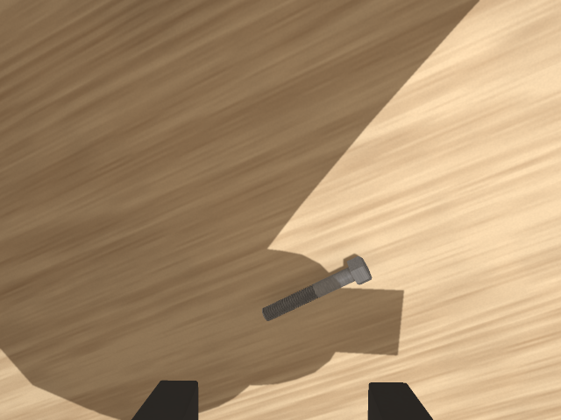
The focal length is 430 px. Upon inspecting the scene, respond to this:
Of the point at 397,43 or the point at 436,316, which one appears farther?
the point at 436,316

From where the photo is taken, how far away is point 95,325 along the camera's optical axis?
0.192 meters

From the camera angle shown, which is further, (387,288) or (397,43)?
(387,288)

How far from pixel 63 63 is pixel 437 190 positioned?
150 mm

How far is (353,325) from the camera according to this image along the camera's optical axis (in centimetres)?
17.5

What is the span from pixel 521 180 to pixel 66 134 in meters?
0.174

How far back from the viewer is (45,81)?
0.168 meters

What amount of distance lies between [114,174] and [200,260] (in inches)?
1.93

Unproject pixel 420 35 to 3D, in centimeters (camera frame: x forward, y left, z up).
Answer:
(14.6, -4.8, 5.9)

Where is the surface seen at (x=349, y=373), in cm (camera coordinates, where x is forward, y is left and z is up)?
(18.0, -2.9, -6.9)

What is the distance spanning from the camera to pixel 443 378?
0.175 m

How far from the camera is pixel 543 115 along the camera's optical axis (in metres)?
0.147

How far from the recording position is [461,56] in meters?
0.146

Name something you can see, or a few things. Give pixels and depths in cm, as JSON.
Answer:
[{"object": "bolt", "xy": [320, 289], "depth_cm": 16.5}]

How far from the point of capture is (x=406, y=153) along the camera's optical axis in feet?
0.512

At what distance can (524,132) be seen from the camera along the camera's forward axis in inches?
5.87

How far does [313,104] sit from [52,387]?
17.8 cm

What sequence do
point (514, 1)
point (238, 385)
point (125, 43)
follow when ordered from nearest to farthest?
point (514, 1) → point (125, 43) → point (238, 385)
